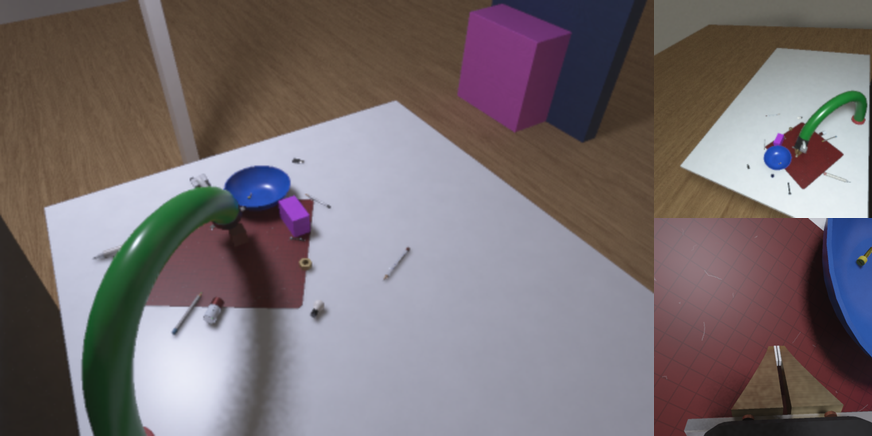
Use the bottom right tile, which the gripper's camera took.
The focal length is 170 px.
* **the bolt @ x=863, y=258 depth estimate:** 14.3 centimetres
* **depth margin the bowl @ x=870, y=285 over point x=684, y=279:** 3.4 centimetres
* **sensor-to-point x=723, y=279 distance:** 12.6 centimetres
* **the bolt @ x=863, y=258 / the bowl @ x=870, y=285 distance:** 2.6 centimetres
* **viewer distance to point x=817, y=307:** 14.5 centimetres
